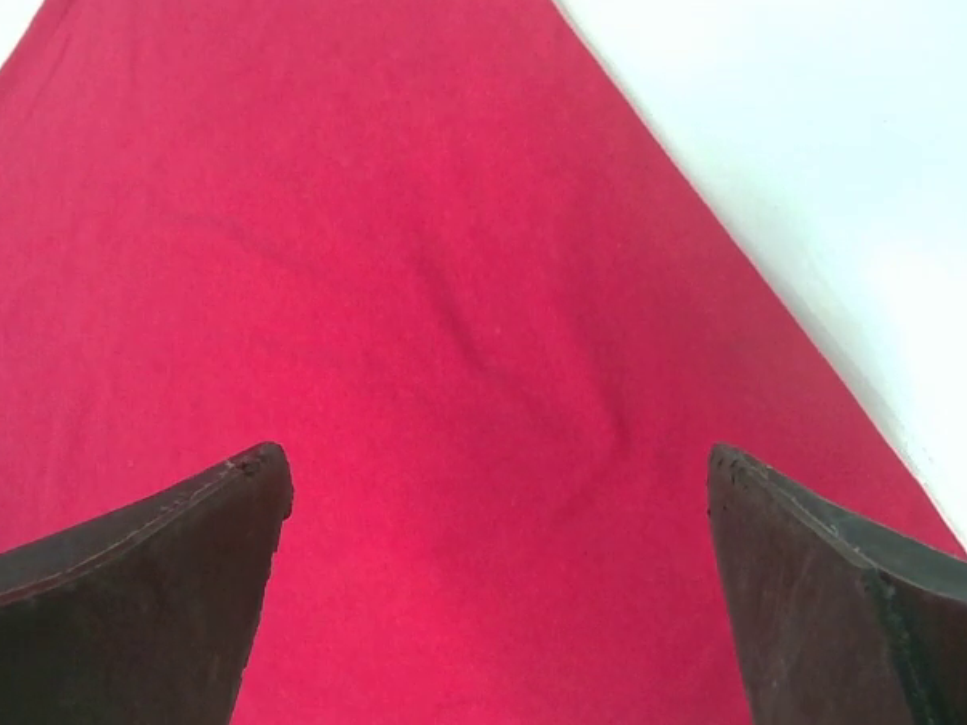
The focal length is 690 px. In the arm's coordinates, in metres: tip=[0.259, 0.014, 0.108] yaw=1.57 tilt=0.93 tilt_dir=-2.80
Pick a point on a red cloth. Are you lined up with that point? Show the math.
Red cloth: pixel (313, 223)
Going straight down, the gripper lands at: (618, 426)
Offset right in the image: about -0.131 m
Offset up in the image: about 0.082 m
Image right, in the arm's axes = (cos(yaw), sin(yaw)) = (cos(1.57), sin(1.57)) = (0.001, 1.000)
Image up, in the arm's axes = (-sin(yaw), cos(yaw)) = (-1.000, 0.001)
Move = offset right * image right + offset up * image up = -0.131 * (0.001, 1.000) + 0.082 * (-1.000, 0.001) = (-0.082, -0.131) m
Target = tip + move = (0.259, 0.014) + (-0.082, -0.131) = (0.177, -0.117) m
Distance to move = sqrt((-0.082)^2 + (-0.131)^2) = 0.155 m
Lined up (within 0.02 m)? 0.155 >= 0.02, so no
